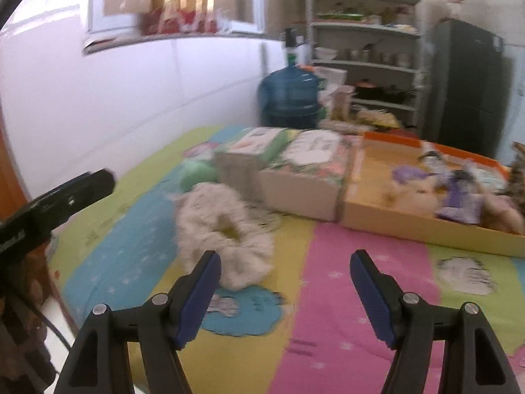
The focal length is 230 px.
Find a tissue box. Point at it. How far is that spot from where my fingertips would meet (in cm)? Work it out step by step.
Where the fingertips would meet: pixel (288, 254), depth ≈ 12.9 cm
Tissue box: pixel (303, 181), depth ≈ 22.4 cm
Forward = object depth - fingertip depth = 22.4 - 12.9 = 9.5 cm
Right of the fingertips ≈ 1.5 cm
Down from the fingertips ≈ -4.7 cm
Distance = sqrt(forward^2 + right^2 + down^2) = sqrt(9.5^2 + 1.5^2 + (-4.7)^2) = 10.7 cm
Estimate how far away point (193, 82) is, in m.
0.554
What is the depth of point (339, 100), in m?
1.374
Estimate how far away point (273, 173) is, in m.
0.232
